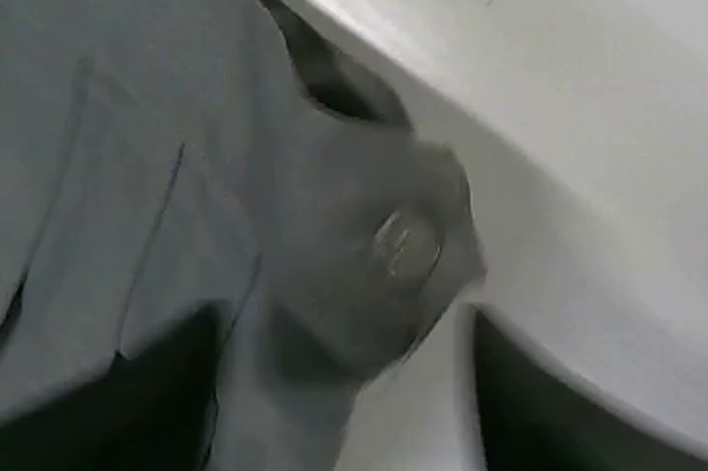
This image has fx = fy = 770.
Q: For someone opposite the camera, to bring the small button at pixel (405,244) closer to the clothing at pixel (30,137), should I say move it to your right or left?
A: Right
Q: In image coordinates where x increases rightward, what sign, negative or positive, does the horizontal displacement from the small button at pixel (405,244) to the clothing have?
A: Negative
Q: If you read the image row by row starting at the top edge, which of the small button at pixel (405,244) or the clothing comes up first?
A: The clothing
